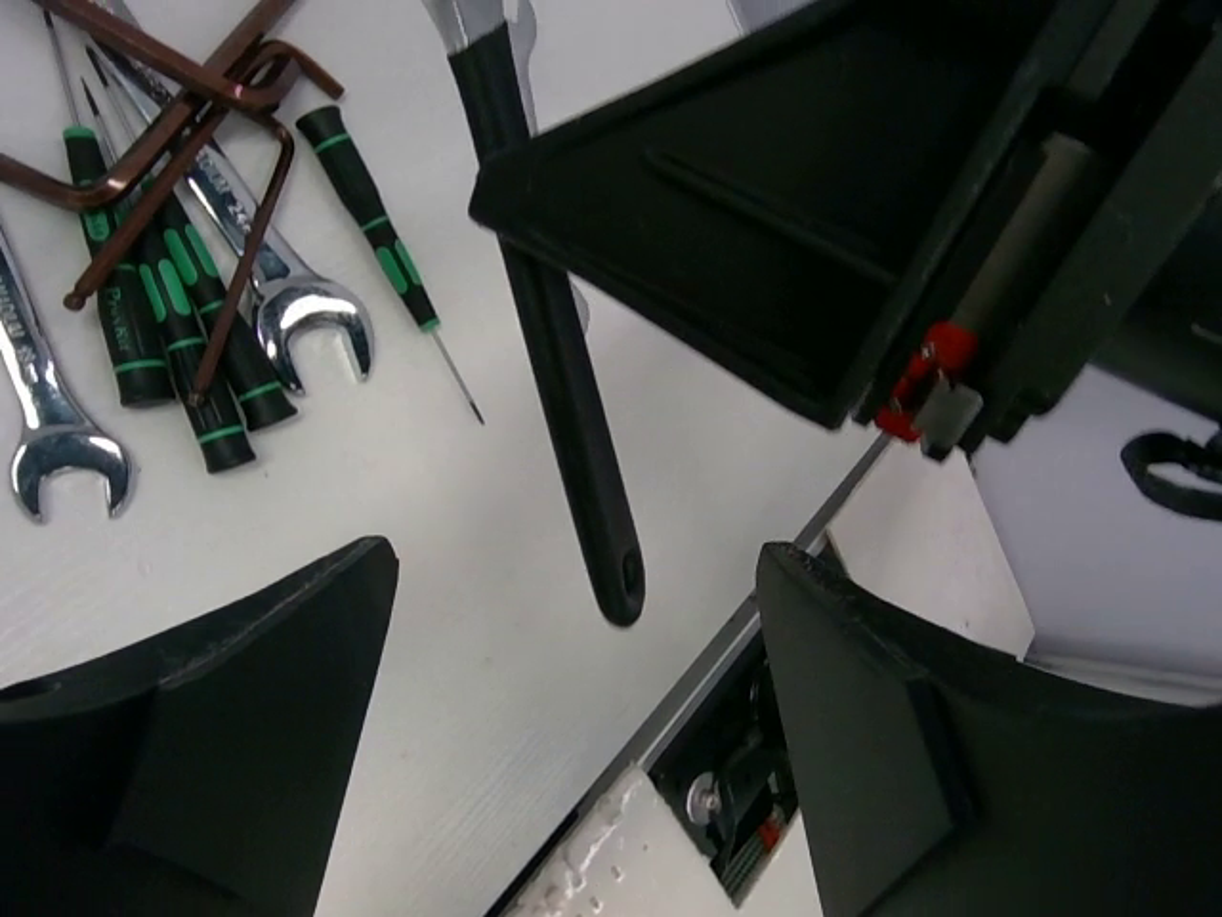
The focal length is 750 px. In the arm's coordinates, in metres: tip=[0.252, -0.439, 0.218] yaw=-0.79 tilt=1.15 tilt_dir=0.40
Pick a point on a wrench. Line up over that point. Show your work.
Wrench: pixel (62, 440)
Where the gripper would land: (287, 558)
Error right in the picture ≈ -0.077 m
Error up in the picture ≈ 0.039 m
Picture right, in the arm's axes = (cos(yaw), sin(yaw)) = (cos(-0.79), sin(-0.79)) = (0.704, -0.710)
Picture up, in the arm's axes = (-sin(yaw), cos(yaw)) = (0.710, 0.704)
Move = error right · picture right + error up · picture up = -0.077 · (0.704, -0.710) + 0.039 · (0.710, 0.704) = (-0.027, 0.082) m
Goal = tip + move = (0.252, -0.439) + (-0.027, 0.082) = (0.225, -0.357) m
Distance to move = √((-0.027)² + 0.082²) = 0.086 m
Lined up to begin with (within 0.02 m)? 0.086 ≥ 0.02, so no
